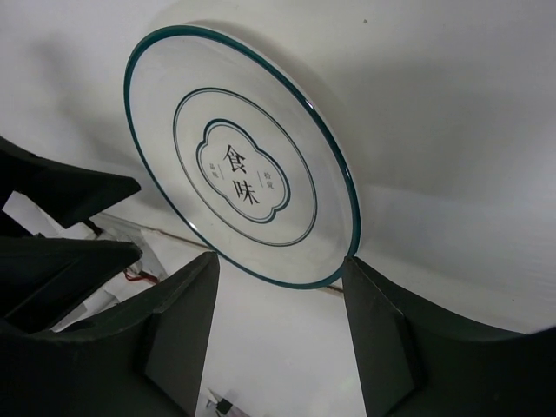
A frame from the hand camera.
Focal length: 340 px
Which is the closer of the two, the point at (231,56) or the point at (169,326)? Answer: The point at (169,326)
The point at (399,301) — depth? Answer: 9 cm
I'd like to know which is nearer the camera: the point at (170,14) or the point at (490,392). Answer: The point at (490,392)
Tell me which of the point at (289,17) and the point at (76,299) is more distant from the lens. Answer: The point at (76,299)
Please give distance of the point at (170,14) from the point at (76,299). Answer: 18 cm
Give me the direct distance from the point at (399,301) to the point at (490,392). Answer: 4 cm
